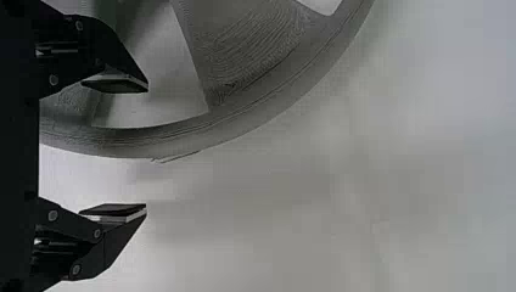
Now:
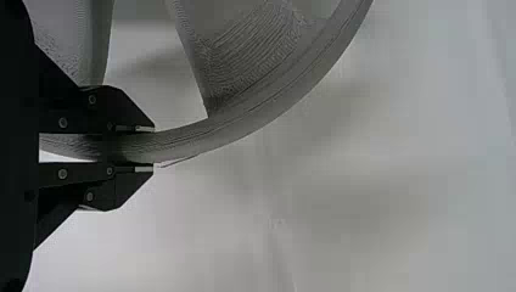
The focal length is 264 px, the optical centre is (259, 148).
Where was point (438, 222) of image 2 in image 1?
out of view
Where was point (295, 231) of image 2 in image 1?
[403, 234]
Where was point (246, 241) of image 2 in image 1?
[332, 253]
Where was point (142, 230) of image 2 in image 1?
[184, 246]
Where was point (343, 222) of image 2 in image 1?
[478, 215]
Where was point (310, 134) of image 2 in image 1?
[413, 87]
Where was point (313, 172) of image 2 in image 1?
[422, 143]
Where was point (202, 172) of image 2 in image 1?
[258, 158]
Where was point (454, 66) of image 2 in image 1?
out of view
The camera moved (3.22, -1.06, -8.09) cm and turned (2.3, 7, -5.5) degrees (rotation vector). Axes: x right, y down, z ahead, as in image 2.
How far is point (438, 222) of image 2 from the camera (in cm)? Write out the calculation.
Match in image 1: out of view, so can't triangulate
Estimated depth: about 27.9 cm
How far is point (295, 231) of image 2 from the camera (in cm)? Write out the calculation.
Match in image 1: (403, 234)
Lens distortion: small
With the camera's turn undone = (403, 234) rotated by (-2.3, -7, 5.5) degrees = (357, 252)
Disparity in x = 357 - 295 = 62 px
Pixels from centre = 357 - 259 = 98 px
Depth = (focal length * move right - pixels from centre * move ahead) / disparity = (264 * 3.22 - 98 * (-8.09)) / 62 = (850.08 - (-792.82)) / 62 = 1642.9 / 62 = 26.5 cm
